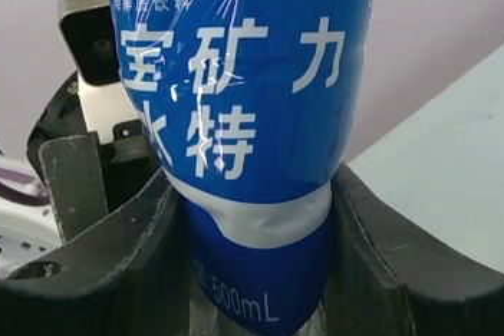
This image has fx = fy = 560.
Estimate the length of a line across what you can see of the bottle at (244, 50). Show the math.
Physical size ≈ 4.5 cm
Endpoints: (119, 50), (361, 50)
Size in pixels = 361 − 119 = 242 px
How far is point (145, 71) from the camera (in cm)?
10.2
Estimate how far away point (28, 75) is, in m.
0.69
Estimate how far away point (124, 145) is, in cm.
22.8
